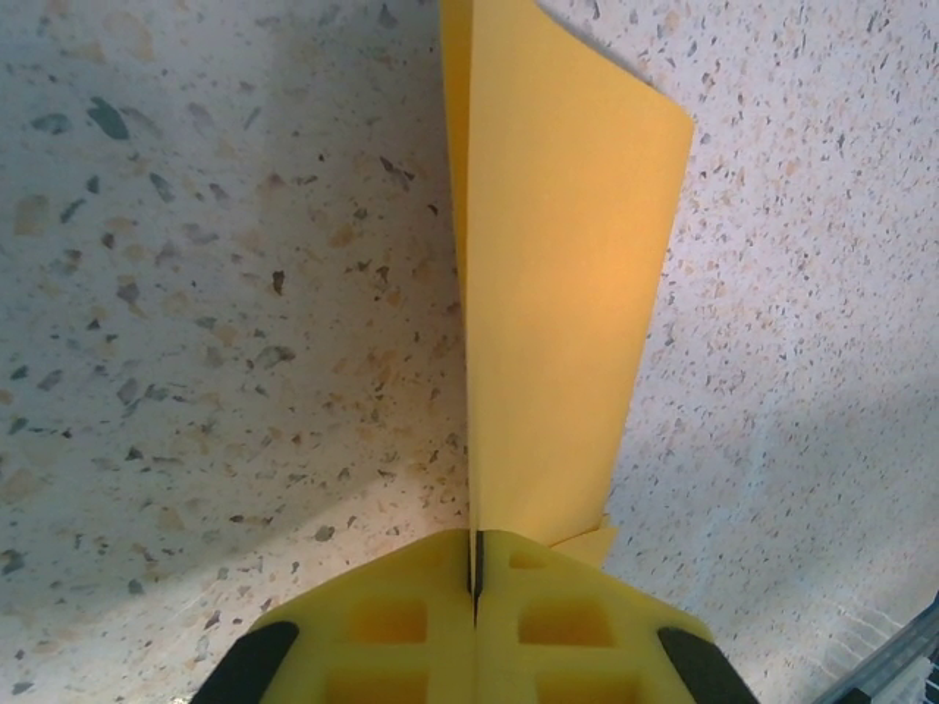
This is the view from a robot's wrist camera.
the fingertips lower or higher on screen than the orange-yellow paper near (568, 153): Lower.
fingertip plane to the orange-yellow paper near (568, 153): 47 millimeters.
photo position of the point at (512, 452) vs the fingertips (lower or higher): Higher.
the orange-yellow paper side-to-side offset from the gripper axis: Right: 17 millimeters.
